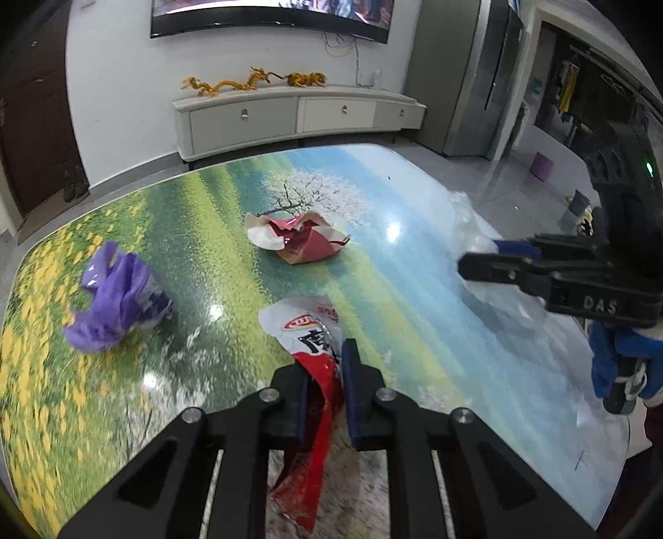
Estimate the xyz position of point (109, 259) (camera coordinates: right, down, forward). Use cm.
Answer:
(-12.0, -1.1, 10.1)

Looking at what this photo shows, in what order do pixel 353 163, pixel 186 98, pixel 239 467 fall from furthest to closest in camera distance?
pixel 186 98, pixel 353 163, pixel 239 467

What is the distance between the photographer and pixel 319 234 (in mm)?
163

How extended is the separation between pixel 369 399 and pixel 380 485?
6.8cm

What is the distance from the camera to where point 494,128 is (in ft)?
6.10

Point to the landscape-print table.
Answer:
[207,216]

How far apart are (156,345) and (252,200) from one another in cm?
15.8

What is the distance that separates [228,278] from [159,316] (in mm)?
56

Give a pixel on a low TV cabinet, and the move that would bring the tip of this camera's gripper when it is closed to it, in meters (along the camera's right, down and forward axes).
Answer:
(290, 118), offset (-0.203, -0.908, 1.047)

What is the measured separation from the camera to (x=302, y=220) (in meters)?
0.17

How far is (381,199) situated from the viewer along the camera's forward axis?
257mm

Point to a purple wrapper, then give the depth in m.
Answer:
[118,297], 0.089 m

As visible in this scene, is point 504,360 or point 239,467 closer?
point 239,467

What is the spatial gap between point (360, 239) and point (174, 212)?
17.8 centimetres

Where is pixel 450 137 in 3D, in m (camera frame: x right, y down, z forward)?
(0.988, -1.139, 1.648)

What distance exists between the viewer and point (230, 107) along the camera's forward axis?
937 mm

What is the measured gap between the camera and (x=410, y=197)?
270 mm

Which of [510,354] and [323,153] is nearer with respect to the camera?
[510,354]

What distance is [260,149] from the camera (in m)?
1.33

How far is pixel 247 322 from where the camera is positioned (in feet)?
0.49
